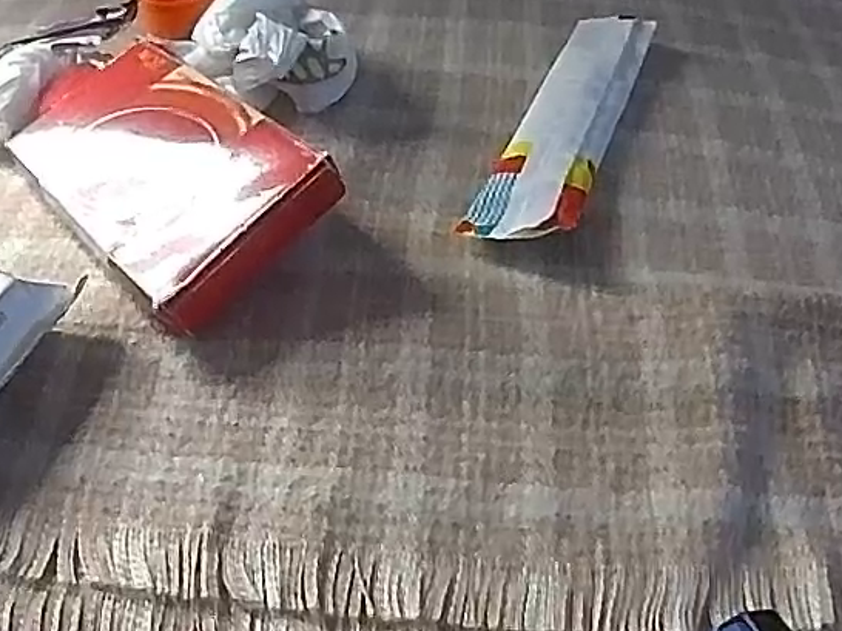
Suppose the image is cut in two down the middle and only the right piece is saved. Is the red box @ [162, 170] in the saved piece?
no
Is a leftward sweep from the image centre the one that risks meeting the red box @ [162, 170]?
yes
